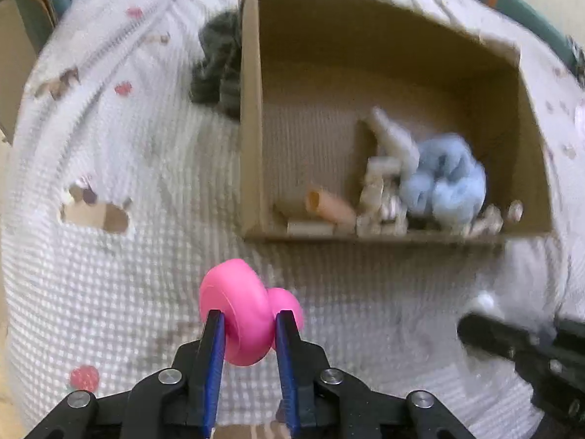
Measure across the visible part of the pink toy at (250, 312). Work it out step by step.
Physical size ~ 4.1 cm
Opposite edges: (221, 263), (271, 346)
Size in pixels = sqrt((271 - 221)**2 + (346 - 263)**2) = 97 px
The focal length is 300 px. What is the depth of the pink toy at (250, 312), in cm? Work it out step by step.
Distance = focal length * physical size / size in pixels = 300 * 4.1 / 97 = 12.7 cm
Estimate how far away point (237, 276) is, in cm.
12.4
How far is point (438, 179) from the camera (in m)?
0.224
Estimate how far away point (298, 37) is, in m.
0.221
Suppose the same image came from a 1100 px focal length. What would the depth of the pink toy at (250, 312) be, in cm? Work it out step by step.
Distance = focal length * physical size / size in pixels = 1100 * 4.1 / 97 = 46.5 cm
